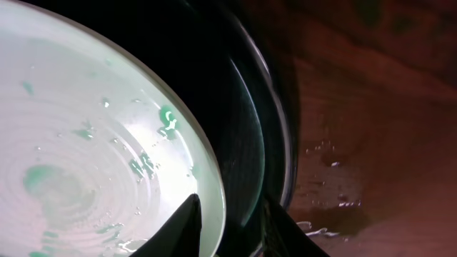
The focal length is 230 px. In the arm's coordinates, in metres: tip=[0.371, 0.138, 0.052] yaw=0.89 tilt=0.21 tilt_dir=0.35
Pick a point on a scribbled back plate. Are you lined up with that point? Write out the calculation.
Scribbled back plate: pixel (107, 156)
Spot straight below the gripper: (210, 136)
Error right in the picture: about -0.055 m
Error up in the picture: about 0.006 m (measured parallel to the ground, though from here the point appears below the landing spot)
Picture right, in the arm's axes = (cos(yaw), sin(yaw)) = (cos(0.89), sin(0.89)) = (0.629, 0.777)
Picture up, in the arm's axes = (-sin(yaw), cos(yaw)) = (-0.777, 0.629)
Move = error right * picture right + error up * picture up = -0.055 * (0.629, 0.777) + 0.006 * (-0.777, 0.629) = (-0.039, -0.039) m
Goal = tip + move = (0.371, 0.138) + (-0.039, -0.039) = (0.332, 0.099) m
Distance to move = sqrt((-0.039)^2 + (-0.039)^2) = 0.055 m
Lined up (within 0.02 m)? 0.055 >= 0.02, so no
